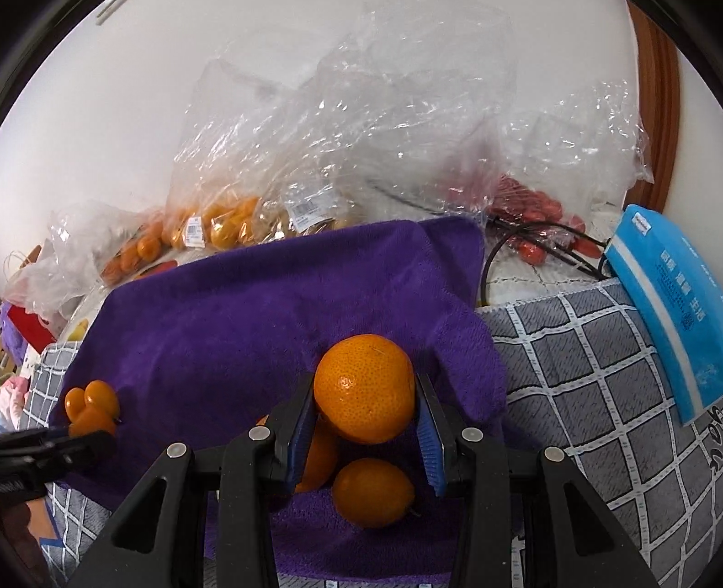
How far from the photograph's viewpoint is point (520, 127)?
0.823 feet

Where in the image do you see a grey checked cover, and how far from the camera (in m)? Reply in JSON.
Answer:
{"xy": [589, 373], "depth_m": 0.121}

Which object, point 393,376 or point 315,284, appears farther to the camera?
point 315,284

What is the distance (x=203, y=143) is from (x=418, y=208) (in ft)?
0.836

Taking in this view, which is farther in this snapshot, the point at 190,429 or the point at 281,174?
the point at 281,174

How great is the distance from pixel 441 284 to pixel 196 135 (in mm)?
311

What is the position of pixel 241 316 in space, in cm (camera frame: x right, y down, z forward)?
(-9.2, 1.6, 20.3)

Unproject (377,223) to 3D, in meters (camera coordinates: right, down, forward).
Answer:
(0.012, -0.052, 0.204)

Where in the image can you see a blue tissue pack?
(672, 309)

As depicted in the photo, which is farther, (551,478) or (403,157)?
(403,157)

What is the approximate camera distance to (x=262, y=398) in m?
0.150

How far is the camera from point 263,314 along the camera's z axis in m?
0.199

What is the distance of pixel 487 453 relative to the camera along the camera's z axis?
0.064 m

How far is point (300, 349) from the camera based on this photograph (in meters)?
0.170

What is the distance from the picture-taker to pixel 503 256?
0.208m

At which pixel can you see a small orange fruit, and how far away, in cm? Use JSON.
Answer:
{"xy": [372, 492], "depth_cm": 8.4}

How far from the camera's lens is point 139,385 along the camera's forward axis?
0.166m

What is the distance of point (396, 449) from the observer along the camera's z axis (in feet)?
0.382

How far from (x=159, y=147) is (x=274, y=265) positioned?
12.63 inches

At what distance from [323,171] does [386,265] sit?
0.332ft
